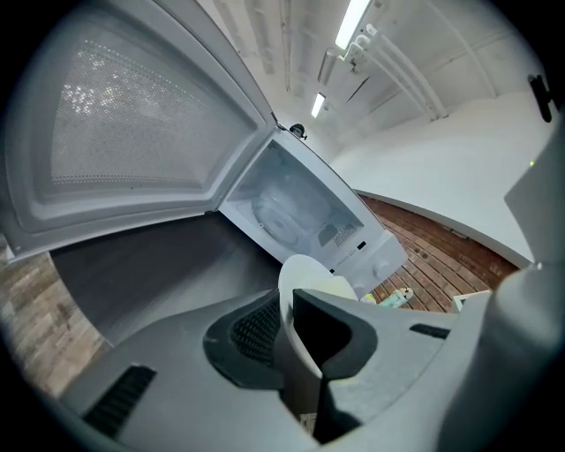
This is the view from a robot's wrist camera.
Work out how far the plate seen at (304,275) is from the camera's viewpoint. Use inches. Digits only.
5.6
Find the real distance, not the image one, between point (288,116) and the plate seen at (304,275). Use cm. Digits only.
511.2
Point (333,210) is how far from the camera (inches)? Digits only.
20.6
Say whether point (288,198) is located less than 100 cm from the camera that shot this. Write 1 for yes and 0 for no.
1
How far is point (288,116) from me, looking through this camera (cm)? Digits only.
372.6
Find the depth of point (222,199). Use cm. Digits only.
28.9
